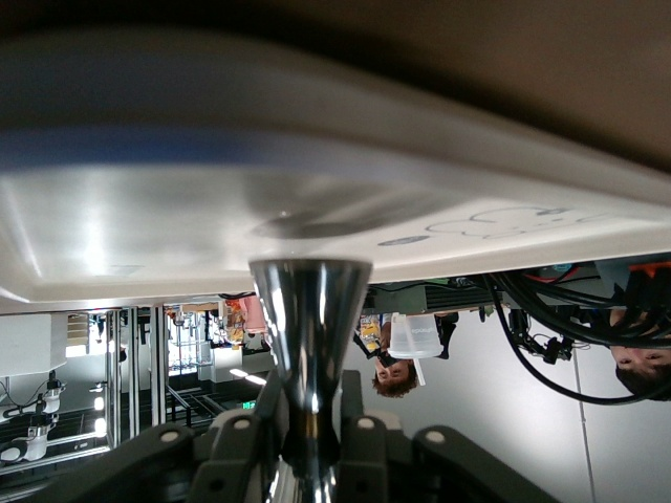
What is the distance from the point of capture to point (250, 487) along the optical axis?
0.292ft

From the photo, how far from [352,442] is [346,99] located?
9.4 centimetres

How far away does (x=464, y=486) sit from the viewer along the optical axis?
0.093 m

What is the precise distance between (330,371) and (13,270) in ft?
0.457

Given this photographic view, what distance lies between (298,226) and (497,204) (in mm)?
54

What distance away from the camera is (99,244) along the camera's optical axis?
0.128 m

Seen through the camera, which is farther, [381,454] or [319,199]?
[381,454]

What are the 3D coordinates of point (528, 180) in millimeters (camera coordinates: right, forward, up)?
(32, 67, 13)

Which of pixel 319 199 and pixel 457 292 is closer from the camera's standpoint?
pixel 319 199

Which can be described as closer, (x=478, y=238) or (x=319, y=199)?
(x=319, y=199)

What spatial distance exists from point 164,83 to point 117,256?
13.4cm

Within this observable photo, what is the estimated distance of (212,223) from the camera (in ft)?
0.332

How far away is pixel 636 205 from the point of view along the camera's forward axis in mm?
93

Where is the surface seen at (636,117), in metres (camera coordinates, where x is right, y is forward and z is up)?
(0.047, 0.064, 0.022)

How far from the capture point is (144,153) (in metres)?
0.049

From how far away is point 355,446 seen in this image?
10.6cm

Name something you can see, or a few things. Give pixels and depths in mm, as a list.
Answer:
- shiny metal cup (309, 315): 121 mm

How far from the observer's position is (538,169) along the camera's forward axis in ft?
0.213
